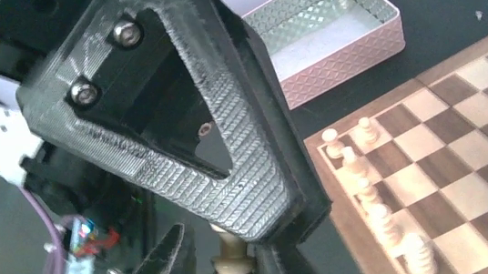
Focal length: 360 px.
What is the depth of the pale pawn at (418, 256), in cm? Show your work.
Actual span ≈ 1.9 cm
Opposite edges: (406, 260), (433, 252)
Apparent span = √((433 − 406)² + (260 − 252)²) = 28 px
Distance = focal length × actual span / apparent span = 360 × 1.9 / 28 = 24.4 cm
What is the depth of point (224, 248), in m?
0.089
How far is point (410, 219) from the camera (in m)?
0.280
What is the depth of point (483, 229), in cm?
25.3
